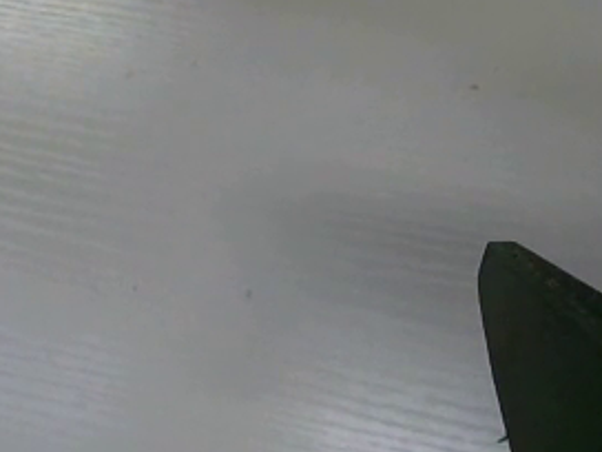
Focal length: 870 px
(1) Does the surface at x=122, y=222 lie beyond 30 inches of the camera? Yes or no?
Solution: No
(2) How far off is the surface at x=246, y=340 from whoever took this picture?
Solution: The surface at x=246, y=340 sits about 11.8 inches away.
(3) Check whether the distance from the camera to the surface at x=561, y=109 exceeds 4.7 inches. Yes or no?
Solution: Yes
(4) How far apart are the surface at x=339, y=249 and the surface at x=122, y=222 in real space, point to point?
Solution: Looks like 2.9 inches.
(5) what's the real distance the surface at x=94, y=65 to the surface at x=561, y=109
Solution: They're about 6.0 inches apart.
